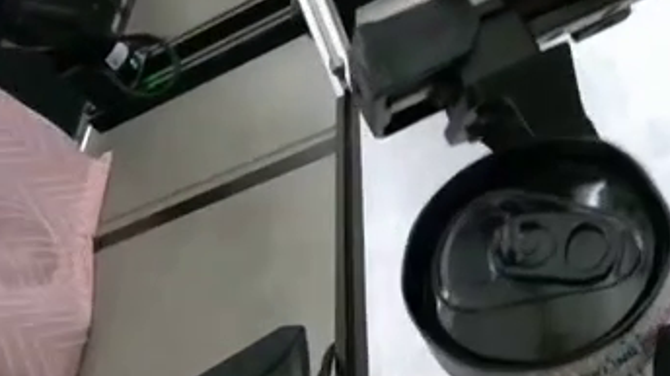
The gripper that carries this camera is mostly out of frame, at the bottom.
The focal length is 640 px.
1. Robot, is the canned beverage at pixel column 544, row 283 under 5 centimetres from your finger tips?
Yes.
